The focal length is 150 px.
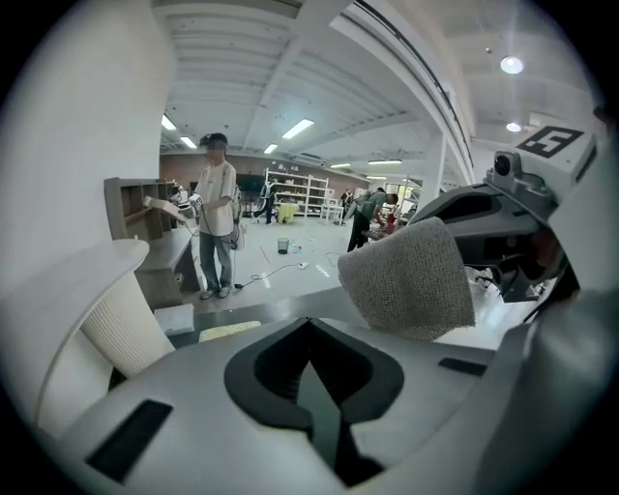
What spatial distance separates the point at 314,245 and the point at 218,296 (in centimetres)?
246.4

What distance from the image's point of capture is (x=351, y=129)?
2.715 meters

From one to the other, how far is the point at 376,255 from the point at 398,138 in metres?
4.244

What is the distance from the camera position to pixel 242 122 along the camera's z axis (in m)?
2.757

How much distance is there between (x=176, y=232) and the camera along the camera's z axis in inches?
52.51

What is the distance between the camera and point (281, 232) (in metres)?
4.184

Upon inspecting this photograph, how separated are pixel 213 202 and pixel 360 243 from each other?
2.569 meters

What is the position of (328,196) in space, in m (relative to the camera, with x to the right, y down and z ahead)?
(0.816, -2.025, 5.505)

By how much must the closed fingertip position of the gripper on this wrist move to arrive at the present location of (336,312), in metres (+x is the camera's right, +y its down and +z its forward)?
(0.242, 0.508, 1.095)

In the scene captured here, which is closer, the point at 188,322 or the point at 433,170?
the point at 188,322

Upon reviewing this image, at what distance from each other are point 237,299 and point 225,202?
108.9 cm

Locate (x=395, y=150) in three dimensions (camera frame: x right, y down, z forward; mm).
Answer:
(2560, -2877, 3437)

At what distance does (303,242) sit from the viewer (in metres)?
3.666

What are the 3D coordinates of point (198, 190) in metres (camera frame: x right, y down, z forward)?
(-1.063, -0.566, 1.191)

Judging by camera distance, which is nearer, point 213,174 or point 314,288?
point 213,174

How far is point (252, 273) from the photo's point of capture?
2.123 m

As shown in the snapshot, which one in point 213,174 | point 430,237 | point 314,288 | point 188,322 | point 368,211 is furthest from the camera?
point 368,211

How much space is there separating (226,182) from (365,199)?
2282 millimetres

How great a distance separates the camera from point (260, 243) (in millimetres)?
3233

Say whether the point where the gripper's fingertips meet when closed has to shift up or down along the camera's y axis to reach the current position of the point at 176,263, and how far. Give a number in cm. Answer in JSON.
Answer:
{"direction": "down", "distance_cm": 6.1}

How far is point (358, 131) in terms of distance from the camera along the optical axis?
8.495 ft

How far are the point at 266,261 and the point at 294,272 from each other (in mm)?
563

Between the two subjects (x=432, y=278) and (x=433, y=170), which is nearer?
(x=432, y=278)

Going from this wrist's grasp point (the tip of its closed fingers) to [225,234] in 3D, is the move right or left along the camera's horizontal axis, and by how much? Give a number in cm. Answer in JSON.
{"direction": "left", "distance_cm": 80.1}

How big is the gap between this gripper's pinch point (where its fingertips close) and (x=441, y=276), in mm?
98

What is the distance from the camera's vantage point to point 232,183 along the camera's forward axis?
1.181m

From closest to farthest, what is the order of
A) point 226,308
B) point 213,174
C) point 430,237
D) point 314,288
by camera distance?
1. point 430,237
2. point 213,174
3. point 226,308
4. point 314,288
